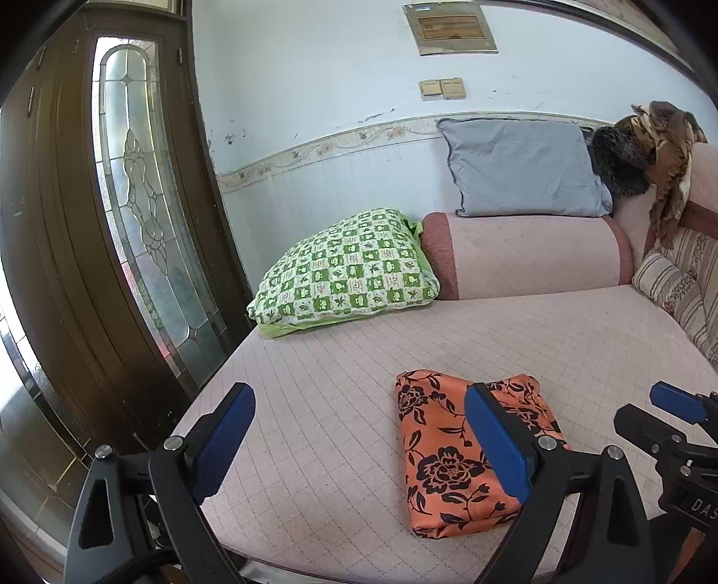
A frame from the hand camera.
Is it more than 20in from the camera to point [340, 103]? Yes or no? yes
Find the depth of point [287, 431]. 17.5in
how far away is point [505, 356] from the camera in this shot 19.6in
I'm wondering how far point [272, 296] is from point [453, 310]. 19.1in
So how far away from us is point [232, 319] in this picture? 45.6in
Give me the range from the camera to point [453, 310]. 27.6in
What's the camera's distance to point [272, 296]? 28.2in
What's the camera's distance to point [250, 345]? 29.5in
